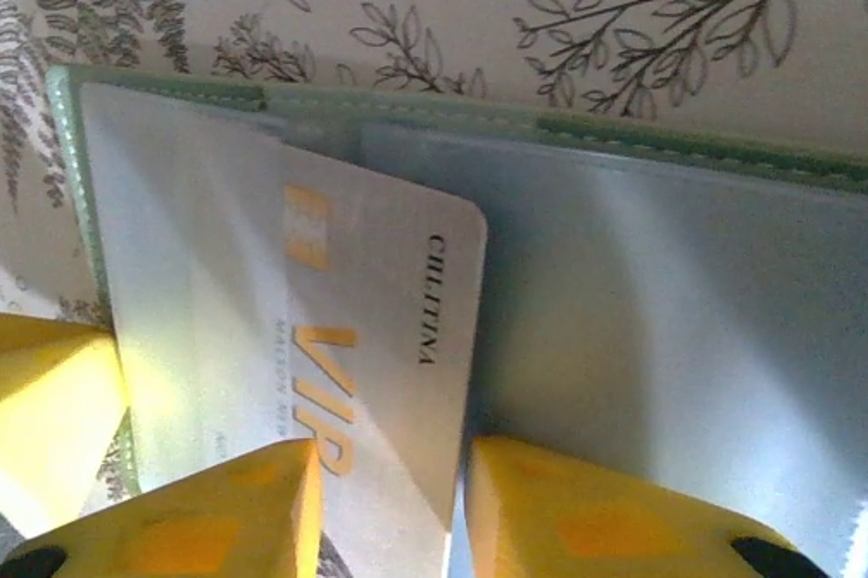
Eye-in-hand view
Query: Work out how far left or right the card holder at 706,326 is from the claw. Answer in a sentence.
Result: Measured left/right from the fingertips, the card holder at 706,326 sits 0.031 m right.
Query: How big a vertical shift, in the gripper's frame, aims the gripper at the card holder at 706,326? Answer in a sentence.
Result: In the gripper frame, the vertical correction needed to align with the card holder at 706,326 is 0.032 m up.
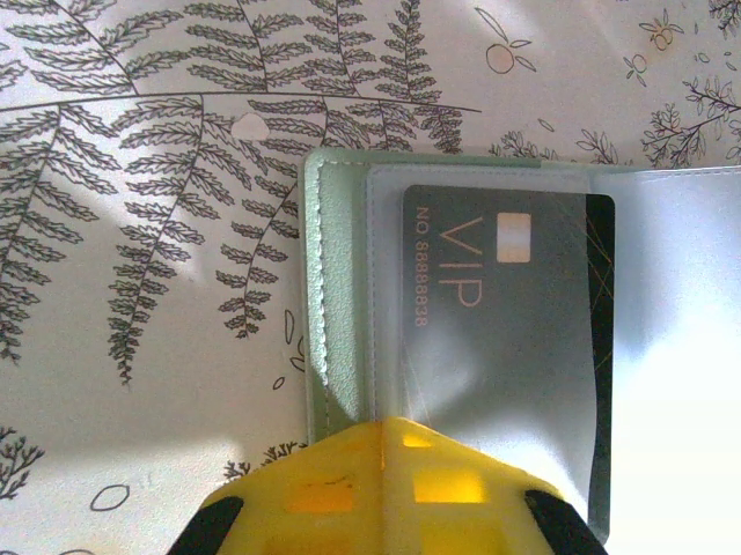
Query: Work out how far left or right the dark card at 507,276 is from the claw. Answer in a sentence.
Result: Measured left/right from the fingertips, the dark card sits 0.030 m right.
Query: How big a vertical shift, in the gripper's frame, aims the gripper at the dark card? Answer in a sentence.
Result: In the gripper frame, the vertical correction needed to align with the dark card is 0.026 m up.
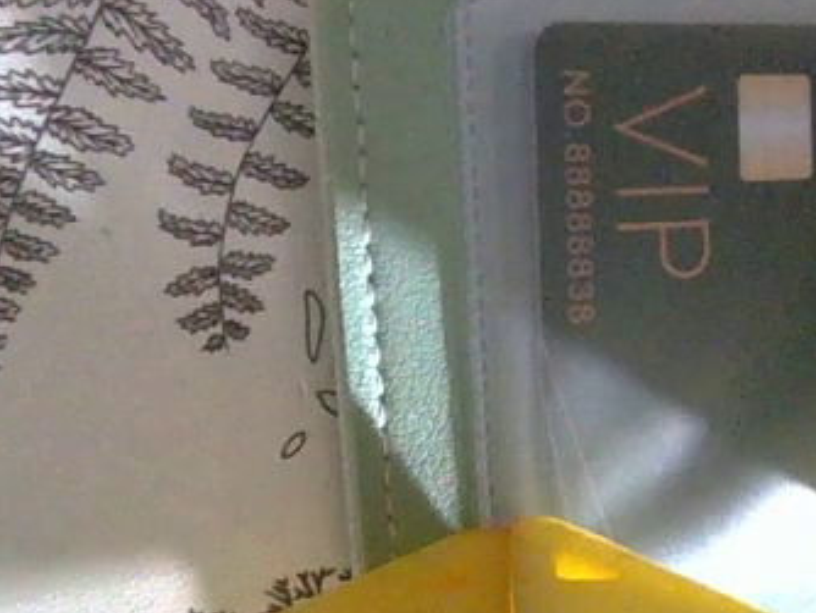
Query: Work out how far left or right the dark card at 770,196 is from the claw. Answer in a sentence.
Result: Measured left/right from the fingertips, the dark card sits 0.027 m right.
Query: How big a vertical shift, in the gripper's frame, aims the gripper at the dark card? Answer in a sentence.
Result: In the gripper frame, the vertical correction needed to align with the dark card is 0.031 m up.
